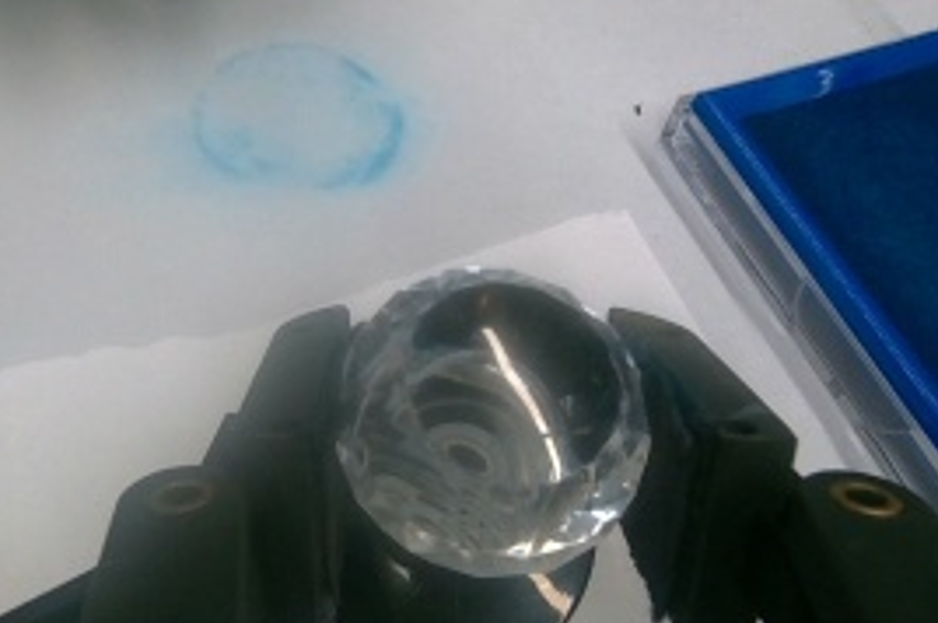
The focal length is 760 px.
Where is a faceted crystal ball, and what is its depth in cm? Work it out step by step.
Location: (491, 446)
Opposite edges: (341, 423), (645, 423)
Span in the image = 645 - 341 = 304 px
Real span: about 3.5 cm
Distance = focal length * real span / span in the image = 760 * 3.5 / 304 = 8.8 cm
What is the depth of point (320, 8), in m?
0.192
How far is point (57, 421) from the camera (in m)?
0.139
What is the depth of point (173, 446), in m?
0.139
